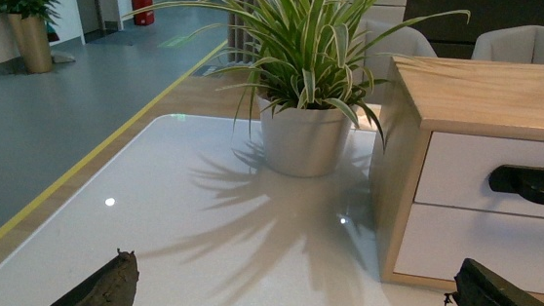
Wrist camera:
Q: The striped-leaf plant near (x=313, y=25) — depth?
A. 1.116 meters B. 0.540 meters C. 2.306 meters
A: B.
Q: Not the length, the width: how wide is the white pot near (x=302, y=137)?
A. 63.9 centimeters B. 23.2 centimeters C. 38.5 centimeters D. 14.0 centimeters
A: D.
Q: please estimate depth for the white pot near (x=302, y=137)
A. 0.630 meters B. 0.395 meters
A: A.
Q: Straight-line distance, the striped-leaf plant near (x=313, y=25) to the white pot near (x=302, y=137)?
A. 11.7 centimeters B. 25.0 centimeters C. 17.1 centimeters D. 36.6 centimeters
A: C.
